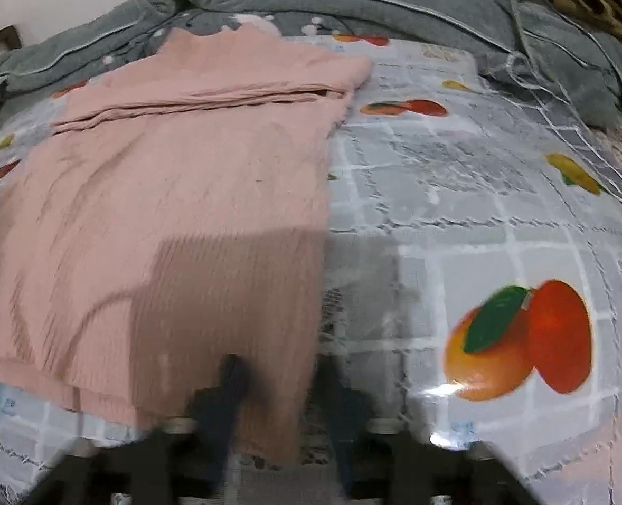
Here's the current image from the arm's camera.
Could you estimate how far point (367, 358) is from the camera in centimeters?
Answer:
12 cm
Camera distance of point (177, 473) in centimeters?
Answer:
6 cm
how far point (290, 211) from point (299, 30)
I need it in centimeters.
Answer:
43 cm
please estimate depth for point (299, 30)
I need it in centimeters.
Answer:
43 cm
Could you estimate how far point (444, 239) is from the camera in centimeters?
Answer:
14 cm
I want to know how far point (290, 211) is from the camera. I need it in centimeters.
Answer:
15 cm
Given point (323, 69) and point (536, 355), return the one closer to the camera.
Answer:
point (536, 355)
